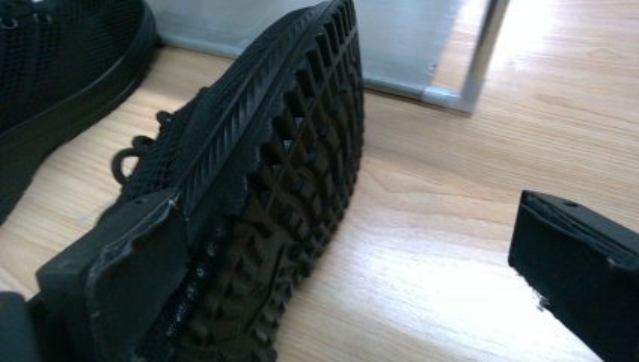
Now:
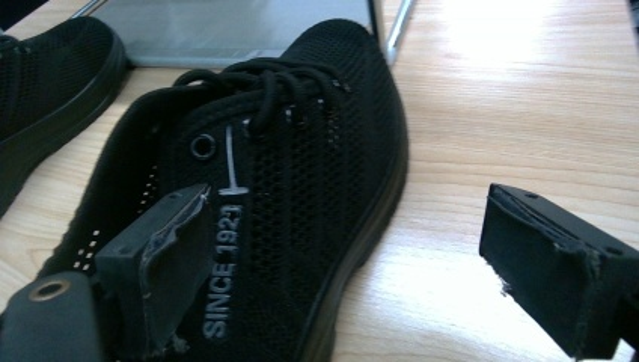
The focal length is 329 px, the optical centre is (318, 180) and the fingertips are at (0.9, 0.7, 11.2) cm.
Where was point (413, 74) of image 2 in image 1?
[499, 113]
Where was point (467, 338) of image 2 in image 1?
out of view
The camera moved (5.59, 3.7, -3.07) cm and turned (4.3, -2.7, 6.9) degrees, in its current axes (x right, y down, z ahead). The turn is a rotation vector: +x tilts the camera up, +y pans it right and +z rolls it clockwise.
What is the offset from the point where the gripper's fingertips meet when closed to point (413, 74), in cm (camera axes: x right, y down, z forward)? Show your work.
Same point in image 1: (499, 113)
Lens distortion: small
Without the rotation = (499, 113) rotated by (-4.3, 2.7, -6.9) degrees = (509, 115)
Shift in x = 509 - 413 = 96 px
Pixels from centre = 509 - 318 = 191 px
Depth = (focal length * move right - pixels from centre * move ahead) / shift = (329 * 5.59 - 191 * (-3.07)) / 96 = (1839.11 - (-586.37)) / 96 = 2425.48 / 96 = 25.3 cm
Right of the camera = (x - centre x) * depth / focal length = (413 - 318) * 25.3 / 329 = 7.3 cm
Down from the camera = (y - centre y) * depth / focal length = (74 - 180) * 25.3 / 329 = -8.2 cm
Offset = (right, down, depth) - fingertips = (7.3, -8.2, 25.3) - (0.9, 0.7, 11.2) = (6.4, -8.9, 14.1) cm
Between the fingers? no
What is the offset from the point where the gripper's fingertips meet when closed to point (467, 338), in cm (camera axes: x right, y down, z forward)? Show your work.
Same point in image 1: out of view, so can't triangulate
Depth: about 14.4 cm
Right of the camera = (x - centre x) * depth / focal length = (467 - 318) * 14.4 / 329 = 6.5 cm
Down from the camera = (y - centre y) * depth / focal length = (338 - 180) * 14.4 / 329 = 6.9 cm
Offset = (right, down, depth) - fingertips = (6.5, 6.9, 14.4) - (0.9, 0.7, 11.2) = (5.6, 6.2, 3.2) cm
Between the fingers? no
